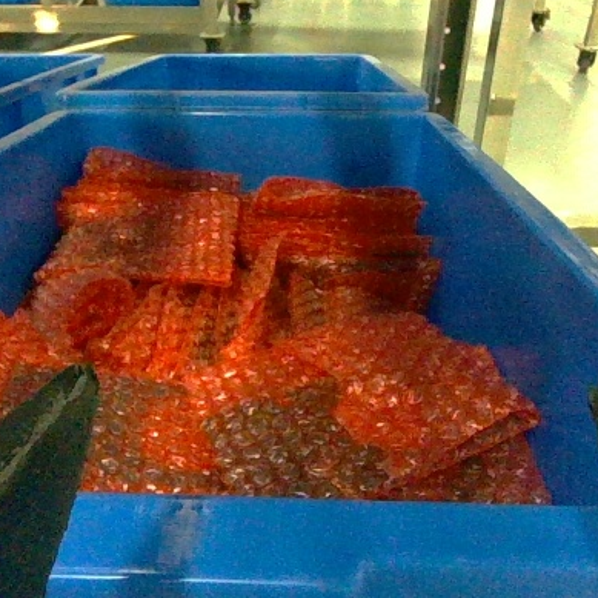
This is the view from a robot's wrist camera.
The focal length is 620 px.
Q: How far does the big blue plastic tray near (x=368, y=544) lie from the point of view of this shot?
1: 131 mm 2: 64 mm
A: 1
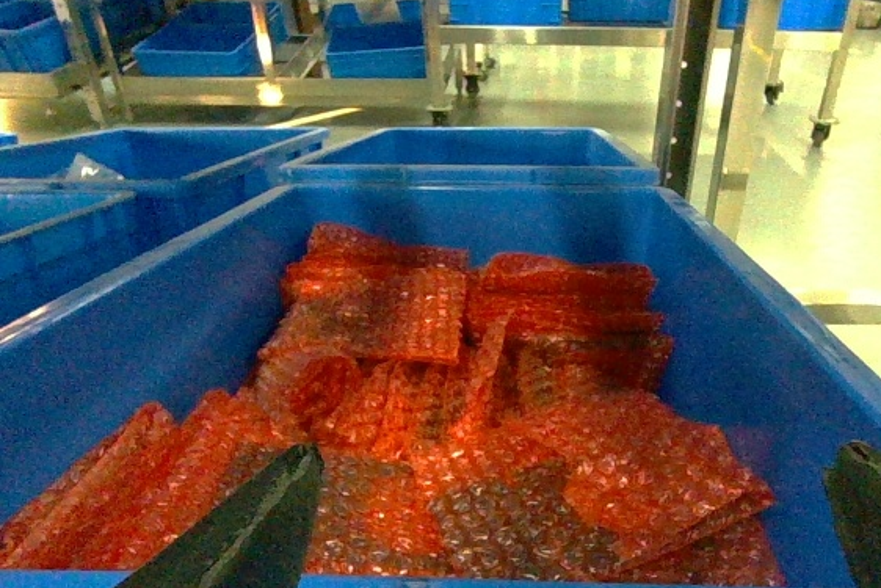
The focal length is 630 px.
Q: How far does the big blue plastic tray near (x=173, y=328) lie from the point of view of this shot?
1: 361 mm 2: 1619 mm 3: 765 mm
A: 1
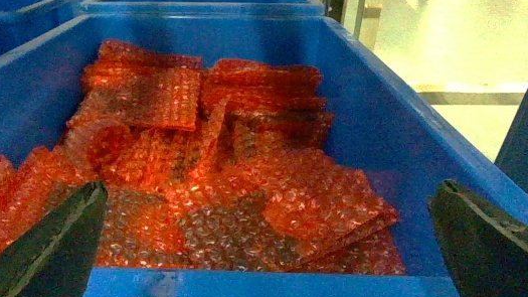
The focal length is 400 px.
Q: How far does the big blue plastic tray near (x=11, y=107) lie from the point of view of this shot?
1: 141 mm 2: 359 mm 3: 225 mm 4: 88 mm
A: 2
